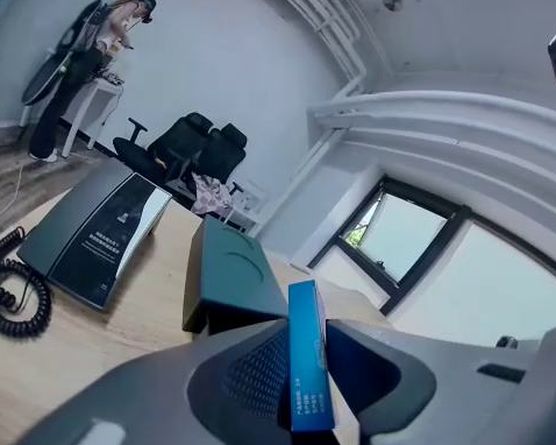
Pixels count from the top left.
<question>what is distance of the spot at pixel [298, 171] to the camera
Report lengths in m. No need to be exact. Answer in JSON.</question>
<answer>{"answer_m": 2.2}</answer>
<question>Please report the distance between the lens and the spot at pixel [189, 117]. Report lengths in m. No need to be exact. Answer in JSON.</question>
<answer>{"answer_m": 1.7}</answer>
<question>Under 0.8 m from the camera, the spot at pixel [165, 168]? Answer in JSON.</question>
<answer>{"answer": false}</answer>
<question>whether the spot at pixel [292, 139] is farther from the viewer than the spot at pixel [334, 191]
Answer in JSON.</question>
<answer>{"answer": true}</answer>
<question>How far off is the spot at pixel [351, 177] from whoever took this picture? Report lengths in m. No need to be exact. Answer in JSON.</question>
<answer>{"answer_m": 1.7}</answer>
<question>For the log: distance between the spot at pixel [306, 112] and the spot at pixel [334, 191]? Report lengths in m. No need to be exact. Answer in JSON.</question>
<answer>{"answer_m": 1.3}</answer>
